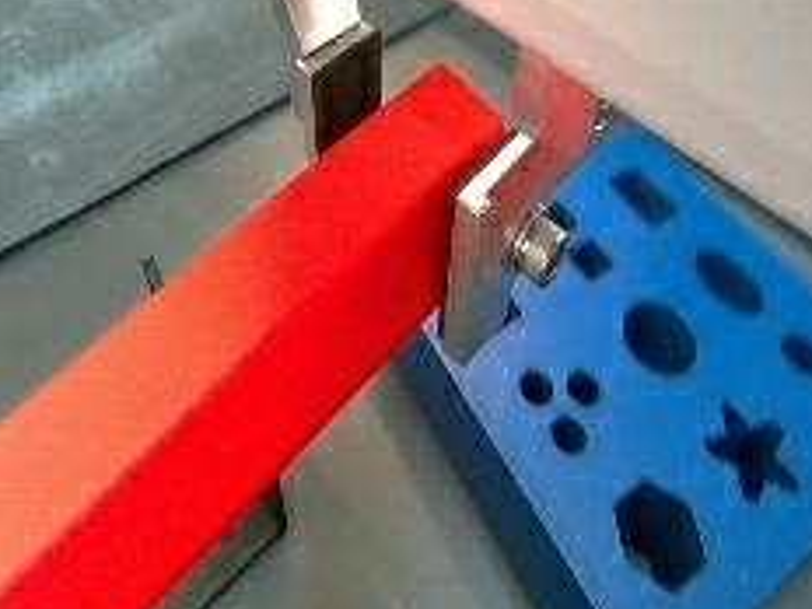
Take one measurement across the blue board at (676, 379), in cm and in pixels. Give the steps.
Actual size: about 23.0 cm
Edge pixels: (509, 552), (785, 269)
Apparent size = sqrt((785 - 509)^2 + (552 - 269)^2) = 395 px
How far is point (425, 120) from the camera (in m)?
0.130
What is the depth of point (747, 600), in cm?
24.7
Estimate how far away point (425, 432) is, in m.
0.345
